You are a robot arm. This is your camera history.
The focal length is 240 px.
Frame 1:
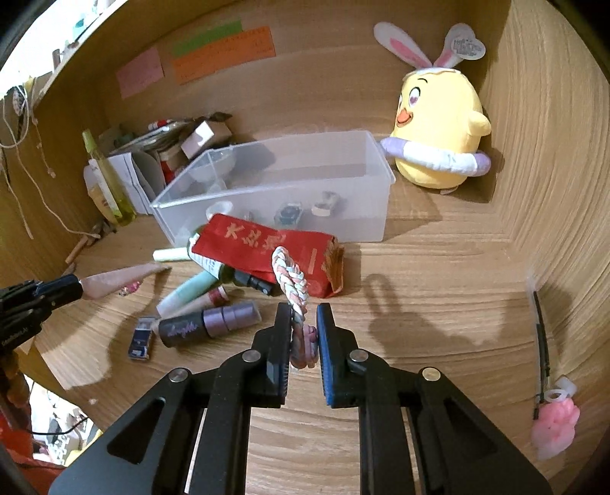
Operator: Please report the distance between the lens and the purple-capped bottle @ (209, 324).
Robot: Around 171mm
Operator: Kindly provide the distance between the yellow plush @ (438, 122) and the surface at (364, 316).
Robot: Around 230mm
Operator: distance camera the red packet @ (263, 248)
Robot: Around 208mm
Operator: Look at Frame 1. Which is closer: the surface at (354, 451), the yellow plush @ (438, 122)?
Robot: The surface at (354, 451)
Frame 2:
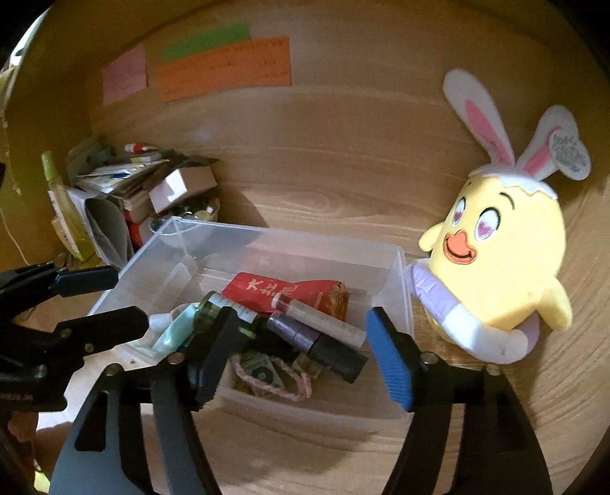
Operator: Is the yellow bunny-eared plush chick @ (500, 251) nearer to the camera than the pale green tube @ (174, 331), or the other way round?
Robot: The yellow bunny-eared plush chick
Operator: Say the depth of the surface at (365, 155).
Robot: Around 249mm
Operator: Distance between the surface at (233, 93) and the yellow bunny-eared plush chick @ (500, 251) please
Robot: Around 325mm
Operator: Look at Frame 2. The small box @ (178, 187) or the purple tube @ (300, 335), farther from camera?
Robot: The small box
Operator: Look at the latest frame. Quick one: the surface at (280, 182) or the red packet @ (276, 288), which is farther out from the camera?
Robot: The surface at (280, 182)
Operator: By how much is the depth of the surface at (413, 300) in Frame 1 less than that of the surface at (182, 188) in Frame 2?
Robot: 78mm
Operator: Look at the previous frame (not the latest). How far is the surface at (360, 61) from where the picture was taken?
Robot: Around 278mm
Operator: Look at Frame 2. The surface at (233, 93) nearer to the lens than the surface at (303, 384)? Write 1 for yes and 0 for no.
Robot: 0
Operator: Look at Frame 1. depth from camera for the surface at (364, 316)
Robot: Around 179mm
